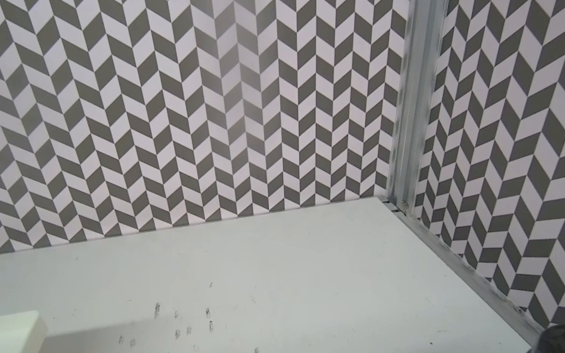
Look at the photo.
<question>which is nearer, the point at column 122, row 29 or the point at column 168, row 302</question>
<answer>The point at column 168, row 302 is closer to the camera.</answer>
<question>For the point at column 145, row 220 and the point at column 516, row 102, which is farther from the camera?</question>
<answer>That would be the point at column 145, row 220.</answer>
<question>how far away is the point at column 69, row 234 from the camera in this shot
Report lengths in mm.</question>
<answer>The camera is 437 millimeters from the point at column 69, row 234.</answer>
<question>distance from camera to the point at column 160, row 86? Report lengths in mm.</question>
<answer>426 millimeters or so.</answer>
